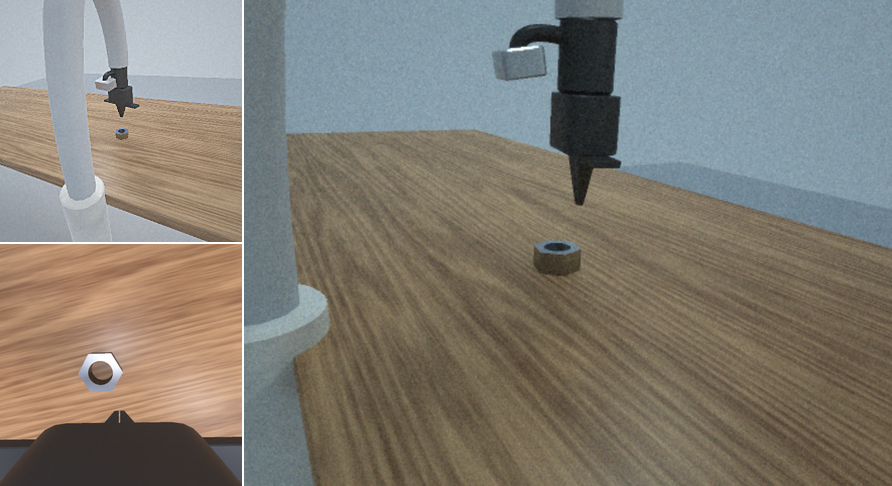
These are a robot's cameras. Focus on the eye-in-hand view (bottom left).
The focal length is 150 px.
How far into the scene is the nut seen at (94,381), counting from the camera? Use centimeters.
about 15.3 cm
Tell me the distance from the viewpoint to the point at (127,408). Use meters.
about 0.174 m
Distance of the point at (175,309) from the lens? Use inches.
about 6.2 in
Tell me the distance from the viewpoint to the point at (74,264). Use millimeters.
about 149 mm
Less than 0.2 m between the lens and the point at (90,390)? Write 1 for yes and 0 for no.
1
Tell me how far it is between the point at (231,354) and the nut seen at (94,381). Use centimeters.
about 15.6 cm
